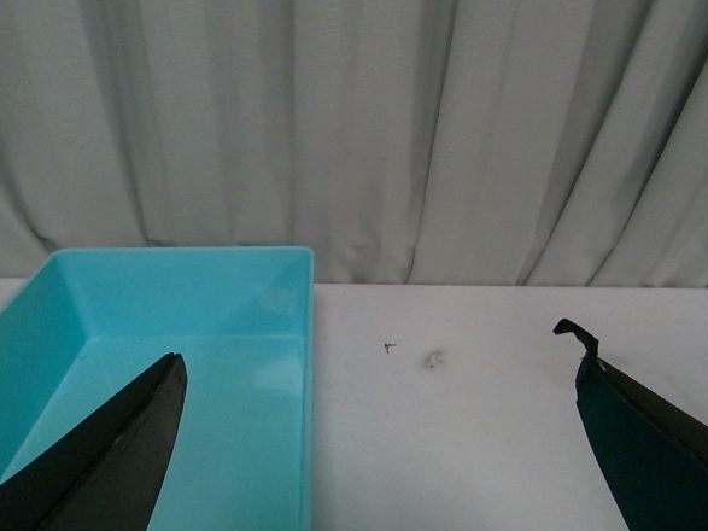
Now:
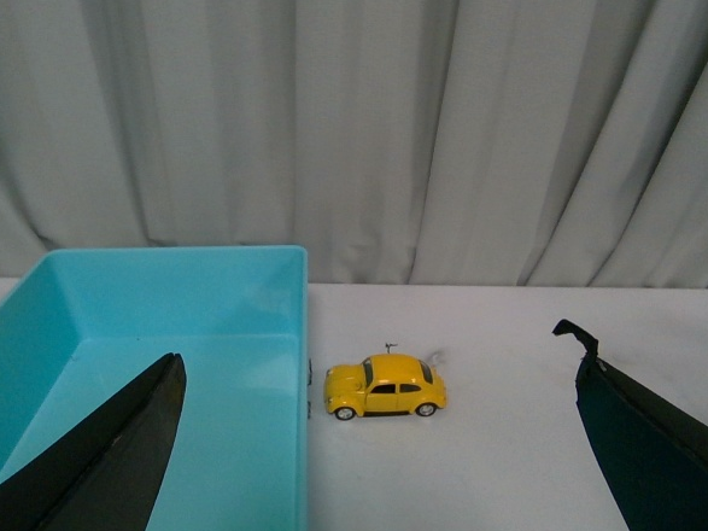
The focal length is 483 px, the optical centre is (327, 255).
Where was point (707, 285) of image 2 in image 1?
[706, 284]
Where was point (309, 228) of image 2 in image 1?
[308, 228]
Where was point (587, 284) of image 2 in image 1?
[587, 283]
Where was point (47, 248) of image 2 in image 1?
[47, 248]
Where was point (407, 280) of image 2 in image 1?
[406, 280]
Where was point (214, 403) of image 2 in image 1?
[214, 403]
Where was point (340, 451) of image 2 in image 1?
[340, 451]
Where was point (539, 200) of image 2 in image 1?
[538, 200]
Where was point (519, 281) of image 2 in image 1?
[518, 281]
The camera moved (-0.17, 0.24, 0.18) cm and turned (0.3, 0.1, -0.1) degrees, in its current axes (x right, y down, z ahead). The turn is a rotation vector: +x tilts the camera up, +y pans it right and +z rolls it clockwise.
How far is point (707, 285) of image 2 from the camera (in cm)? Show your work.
In image 1: (706, 284)
Lens distortion: small
Corrected for the turn = (706, 284) rotated by (-0.3, -0.1, 0.1) degrees = (705, 287)
Parallax in x = 705 − 707 = -2 px, too small to triangulate
Depth ≈ 58.2 cm
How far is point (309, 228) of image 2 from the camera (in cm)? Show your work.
In image 1: (308, 228)
Lens distortion: small
Corrected for the turn = (308, 228) rotated by (-0.3, -0.1, 0.1) degrees = (307, 231)
Parallax in y = 231 − 228 = 3 px, too small to triangulate
Depth ≈ 52.4 cm
